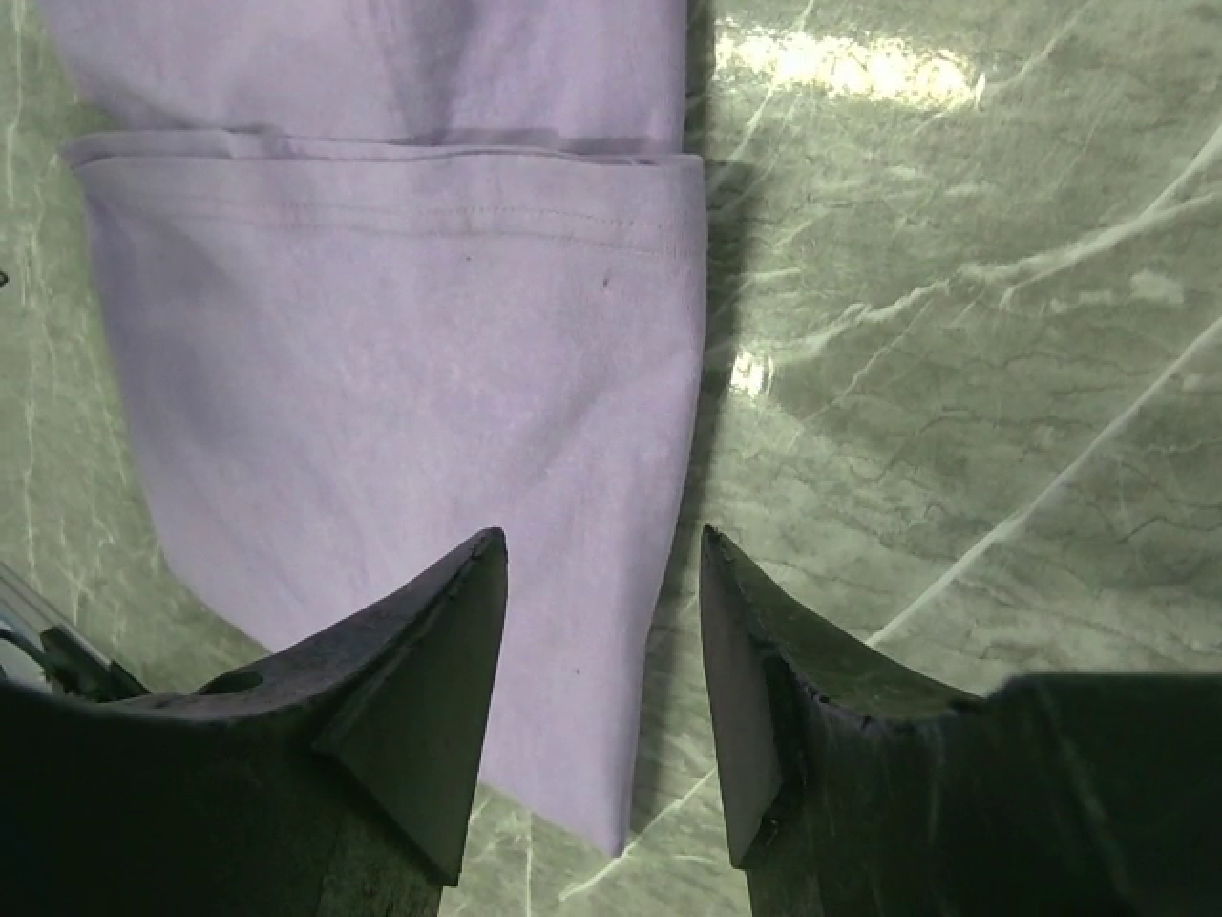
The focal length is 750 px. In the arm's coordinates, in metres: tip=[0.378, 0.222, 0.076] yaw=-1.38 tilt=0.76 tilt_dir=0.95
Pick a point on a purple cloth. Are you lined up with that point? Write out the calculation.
Purple cloth: pixel (396, 230)
Spot straight below the gripper: (733, 459)
Gap right in the picture ≈ -0.105 m
Gap up in the picture ≈ 0.055 m
Picture right, in the arm's axes = (cos(yaw), sin(yaw)) = (cos(-1.38), sin(-1.38)) = (0.190, -0.982)
Picture up, in the arm's axes = (-sin(yaw), cos(yaw)) = (0.982, 0.190)
Move = gap right × picture right + gap up × picture up = -0.105 × (0.190, -0.982) + 0.055 × (0.982, 0.190) = (0.034, 0.114) m
New position = tip + move = (0.378, 0.222) + (0.034, 0.114) = (0.412, 0.336) m
Length of the move = √(0.034² + 0.114²) = 0.119 m
Lined up (within 0.02 m)? 0.119 ≥ 0.02, so no
